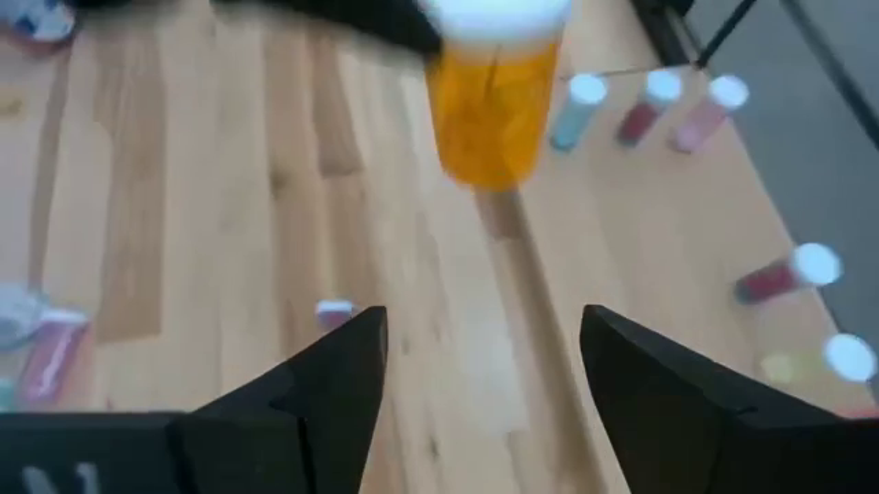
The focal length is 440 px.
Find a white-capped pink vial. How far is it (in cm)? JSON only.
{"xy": [724, 98], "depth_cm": 31.5}
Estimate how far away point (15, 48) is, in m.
0.429
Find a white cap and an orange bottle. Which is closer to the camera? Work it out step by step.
White cap: pixel (816, 265), depth ≈ 26.8 cm
Orange bottle: pixel (492, 70), depth ≈ 11.8 cm
Depths: 11.8 < 26.8
Answer: orange bottle
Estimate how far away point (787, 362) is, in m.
0.298
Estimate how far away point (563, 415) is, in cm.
32.8
